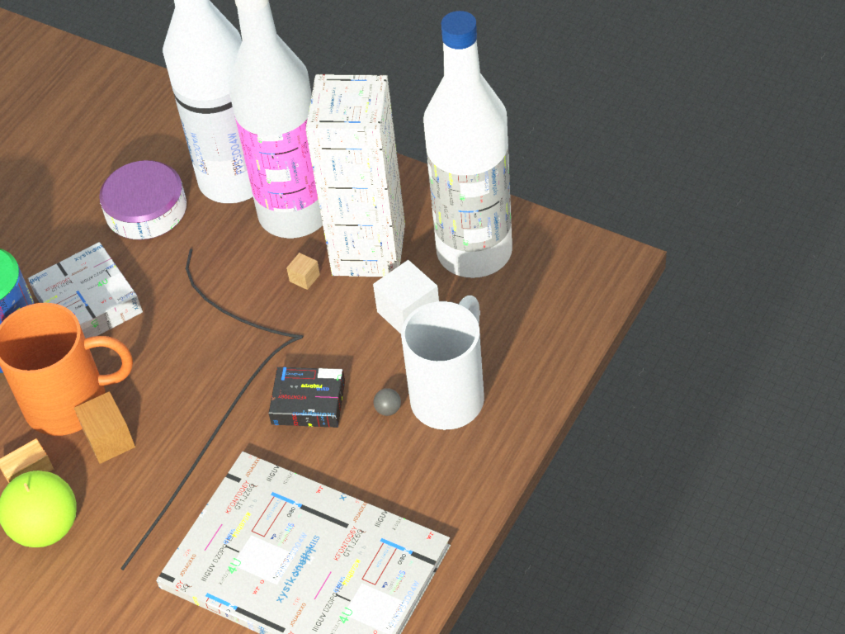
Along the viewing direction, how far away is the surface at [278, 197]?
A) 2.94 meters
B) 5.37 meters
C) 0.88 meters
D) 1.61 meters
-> D
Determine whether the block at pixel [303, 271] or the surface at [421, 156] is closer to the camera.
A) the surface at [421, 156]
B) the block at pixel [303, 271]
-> B
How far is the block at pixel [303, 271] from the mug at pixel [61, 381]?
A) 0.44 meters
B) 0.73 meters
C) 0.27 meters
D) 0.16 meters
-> C
